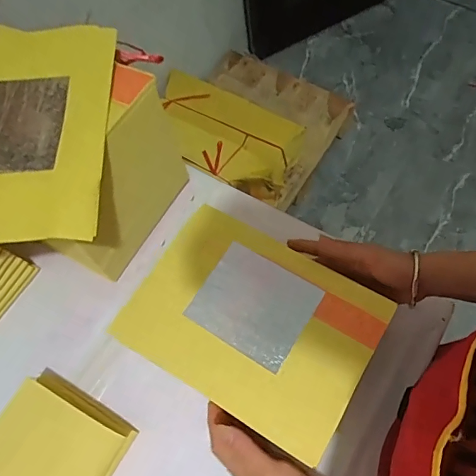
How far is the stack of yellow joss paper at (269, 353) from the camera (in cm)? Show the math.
Edges: (153, 267), (354, 392)
Actual span ≈ 22.3 cm
Span in the image = √((354 − 153)² + (392 − 267)²) = 237 px
Focal length ≈ 430 px
Depth = focal length × actual span / span in the image = 430 × 22.3 / 237 = 40.5 cm
